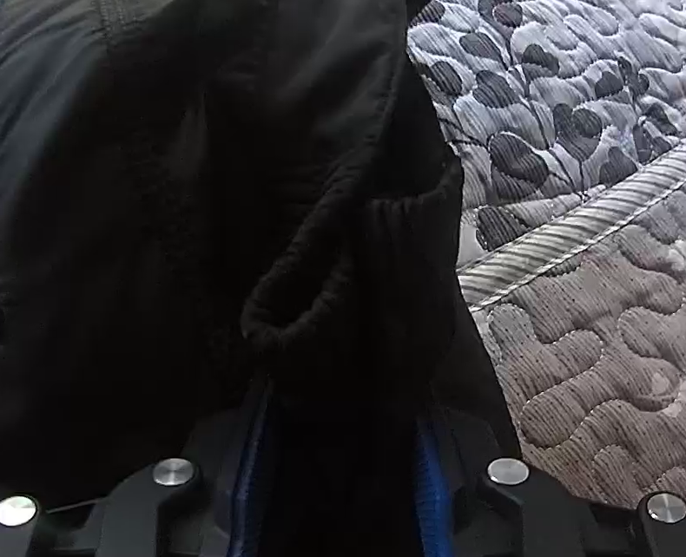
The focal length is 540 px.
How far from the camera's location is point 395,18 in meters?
0.11

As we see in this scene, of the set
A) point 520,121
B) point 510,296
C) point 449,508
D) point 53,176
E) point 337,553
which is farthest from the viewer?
point 520,121

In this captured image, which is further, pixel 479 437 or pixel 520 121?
pixel 520 121

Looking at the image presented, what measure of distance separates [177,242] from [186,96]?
3.3cm

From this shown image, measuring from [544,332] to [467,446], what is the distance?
9.9 cm

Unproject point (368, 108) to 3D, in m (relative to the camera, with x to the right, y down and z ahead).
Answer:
(0.005, -0.035, 0.107)

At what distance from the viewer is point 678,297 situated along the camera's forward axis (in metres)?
0.18

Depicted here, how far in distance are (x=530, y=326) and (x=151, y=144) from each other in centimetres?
13.7

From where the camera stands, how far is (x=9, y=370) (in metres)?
0.09

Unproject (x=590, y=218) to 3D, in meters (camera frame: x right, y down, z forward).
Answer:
(0.099, -0.023, 0.197)

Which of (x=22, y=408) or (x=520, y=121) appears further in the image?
(x=520, y=121)

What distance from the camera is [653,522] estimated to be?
0.213ft

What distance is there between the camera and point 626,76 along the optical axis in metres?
0.22

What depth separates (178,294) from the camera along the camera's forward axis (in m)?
0.11

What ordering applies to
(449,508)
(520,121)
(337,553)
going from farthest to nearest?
(520,121) > (337,553) > (449,508)

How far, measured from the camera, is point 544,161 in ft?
0.67

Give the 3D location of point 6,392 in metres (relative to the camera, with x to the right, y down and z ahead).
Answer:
(-0.068, 0.025, 0.092)

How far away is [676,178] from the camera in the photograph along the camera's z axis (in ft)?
0.67

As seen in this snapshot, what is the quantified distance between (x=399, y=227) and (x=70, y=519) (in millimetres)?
77

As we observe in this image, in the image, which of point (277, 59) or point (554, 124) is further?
point (554, 124)

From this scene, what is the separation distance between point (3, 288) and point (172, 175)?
0.144 ft

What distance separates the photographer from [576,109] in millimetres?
215

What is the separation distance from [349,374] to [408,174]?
0.139 feet
